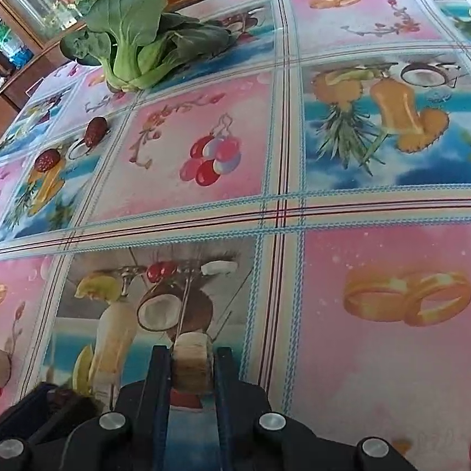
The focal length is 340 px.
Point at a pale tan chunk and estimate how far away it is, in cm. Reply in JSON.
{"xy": [193, 365], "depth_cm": 11.4}
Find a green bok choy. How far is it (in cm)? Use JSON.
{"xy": [141, 46], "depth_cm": 25.2}
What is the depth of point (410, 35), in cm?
17.0
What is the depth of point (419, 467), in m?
0.08
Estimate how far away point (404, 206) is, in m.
0.12
